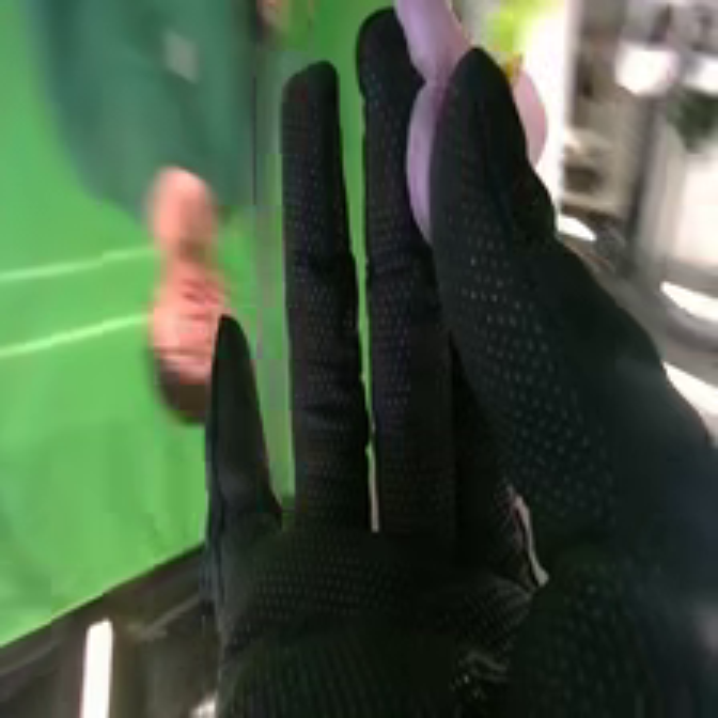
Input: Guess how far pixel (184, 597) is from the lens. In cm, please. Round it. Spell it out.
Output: two hundred fifty-three centimetres
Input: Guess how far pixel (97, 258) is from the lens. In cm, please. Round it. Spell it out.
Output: one hundred six centimetres
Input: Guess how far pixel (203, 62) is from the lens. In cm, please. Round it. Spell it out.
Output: seventy-two centimetres
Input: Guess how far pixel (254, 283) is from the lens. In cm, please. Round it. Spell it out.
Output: one hundred twenty-nine centimetres
